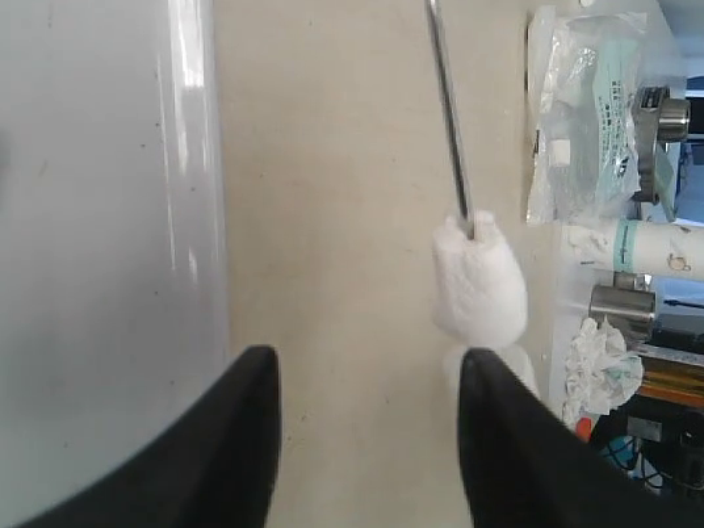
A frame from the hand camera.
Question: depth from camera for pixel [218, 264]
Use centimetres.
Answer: ~24.9 centimetres.

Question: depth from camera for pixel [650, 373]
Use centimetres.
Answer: ~114.3 centimetres.

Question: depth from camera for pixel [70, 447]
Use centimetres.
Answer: ~20.7 centimetres.

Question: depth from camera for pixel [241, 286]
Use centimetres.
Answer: ~26.8 centimetres.

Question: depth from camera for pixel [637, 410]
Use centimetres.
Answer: ~127.1 centimetres.

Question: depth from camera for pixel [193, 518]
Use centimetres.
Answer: ~6.9 centimetres.

